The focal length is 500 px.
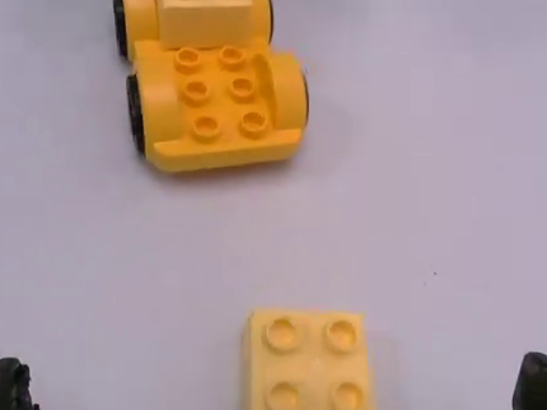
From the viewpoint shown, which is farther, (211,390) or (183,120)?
(183,120)

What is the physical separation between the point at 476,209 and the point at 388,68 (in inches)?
3.10

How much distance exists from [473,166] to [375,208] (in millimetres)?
53

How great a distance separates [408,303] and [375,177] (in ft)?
0.169

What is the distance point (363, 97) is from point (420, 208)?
5.8cm

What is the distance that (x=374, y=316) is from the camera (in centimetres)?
16.4

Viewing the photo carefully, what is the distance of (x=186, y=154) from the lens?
0.163 m

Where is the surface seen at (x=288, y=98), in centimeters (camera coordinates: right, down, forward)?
(0.5, -3.6, 17.0)

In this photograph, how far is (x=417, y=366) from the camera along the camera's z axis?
0.518 ft

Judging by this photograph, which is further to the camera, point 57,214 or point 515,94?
point 515,94

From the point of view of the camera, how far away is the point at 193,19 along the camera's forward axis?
17.4cm

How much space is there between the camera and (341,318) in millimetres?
138

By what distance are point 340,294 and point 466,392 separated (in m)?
0.049

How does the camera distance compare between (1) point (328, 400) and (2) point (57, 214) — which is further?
(2) point (57, 214)

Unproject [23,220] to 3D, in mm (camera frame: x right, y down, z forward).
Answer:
(-81, 5, 160)

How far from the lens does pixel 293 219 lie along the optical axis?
179 millimetres

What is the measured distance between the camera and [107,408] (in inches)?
5.35

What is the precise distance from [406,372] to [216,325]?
0.061 meters

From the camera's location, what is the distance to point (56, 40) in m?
0.205

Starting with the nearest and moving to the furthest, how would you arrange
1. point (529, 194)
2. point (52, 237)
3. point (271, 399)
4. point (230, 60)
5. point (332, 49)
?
point (271, 399)
point (52, 237)
point (230, 60)
point (529, 194)
point (332, 49)

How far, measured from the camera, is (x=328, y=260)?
17.2 cm

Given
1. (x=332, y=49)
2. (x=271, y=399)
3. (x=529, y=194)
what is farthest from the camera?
(x=332, y=49)

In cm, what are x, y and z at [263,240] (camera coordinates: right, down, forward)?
(-0.3, 1.2, 17.2)
